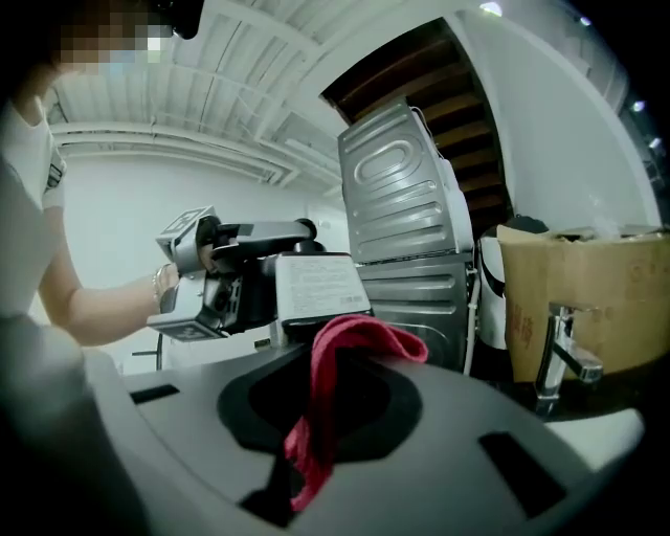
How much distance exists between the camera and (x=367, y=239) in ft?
2.342

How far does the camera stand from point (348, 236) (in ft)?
10.050

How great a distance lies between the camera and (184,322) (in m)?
0.111

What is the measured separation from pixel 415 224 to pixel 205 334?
2.208ft

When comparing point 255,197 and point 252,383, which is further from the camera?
point 255,197

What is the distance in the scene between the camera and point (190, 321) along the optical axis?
0.365ft

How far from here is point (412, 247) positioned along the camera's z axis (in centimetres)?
56.3

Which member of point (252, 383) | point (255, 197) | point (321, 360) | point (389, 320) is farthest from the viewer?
point (255, 197)

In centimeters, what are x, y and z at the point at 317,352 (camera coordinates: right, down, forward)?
(-0.6, 5.4, 9.3)

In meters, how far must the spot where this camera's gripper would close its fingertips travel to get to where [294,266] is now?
0.061

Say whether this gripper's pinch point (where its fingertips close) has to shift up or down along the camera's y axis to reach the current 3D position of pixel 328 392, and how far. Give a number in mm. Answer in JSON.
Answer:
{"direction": "down", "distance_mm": 35}

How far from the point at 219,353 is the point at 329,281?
2.017m

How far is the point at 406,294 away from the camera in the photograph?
58.3 cm

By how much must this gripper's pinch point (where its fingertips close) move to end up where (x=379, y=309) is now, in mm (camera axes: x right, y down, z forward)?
(241, 134, 566)

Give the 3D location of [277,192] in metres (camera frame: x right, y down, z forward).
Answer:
(-0.726, -1.123, 2.170)

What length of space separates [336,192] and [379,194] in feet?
7.263

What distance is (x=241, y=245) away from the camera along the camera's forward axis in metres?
0.141

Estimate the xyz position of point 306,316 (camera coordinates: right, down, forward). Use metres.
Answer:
(-0.014, 0.034, 0.106)

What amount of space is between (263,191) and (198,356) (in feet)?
7.285

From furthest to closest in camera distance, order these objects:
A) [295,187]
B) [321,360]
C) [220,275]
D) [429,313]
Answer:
[295,187] → [429,313] → [220,275] → [321,360]

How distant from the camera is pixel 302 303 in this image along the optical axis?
0.111 metres

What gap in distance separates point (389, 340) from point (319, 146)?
2.245m

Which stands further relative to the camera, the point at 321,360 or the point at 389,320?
the point at 389,320

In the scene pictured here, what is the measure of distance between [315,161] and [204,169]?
143.1 cm

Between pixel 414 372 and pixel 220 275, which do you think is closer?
pixel 414 372

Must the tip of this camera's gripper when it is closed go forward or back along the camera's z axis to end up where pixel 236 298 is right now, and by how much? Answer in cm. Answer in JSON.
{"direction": "forward", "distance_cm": 5.1}

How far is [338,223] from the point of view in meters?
2.930
